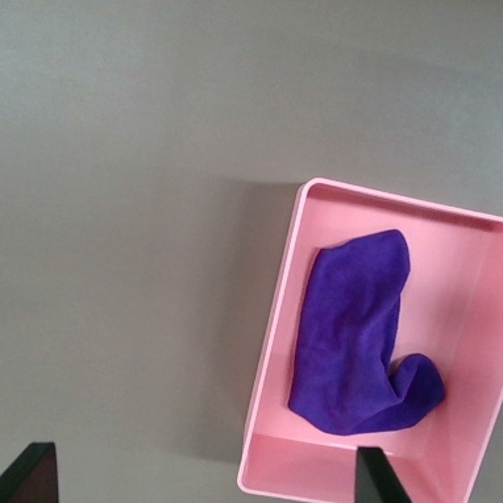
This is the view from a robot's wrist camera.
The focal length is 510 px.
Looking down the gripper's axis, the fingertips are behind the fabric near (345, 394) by 39.3 centimeters.
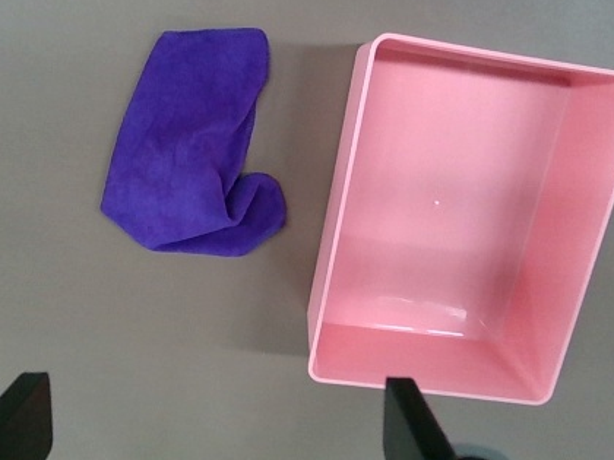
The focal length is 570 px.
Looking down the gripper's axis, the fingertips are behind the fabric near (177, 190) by 39.7 centimeters.
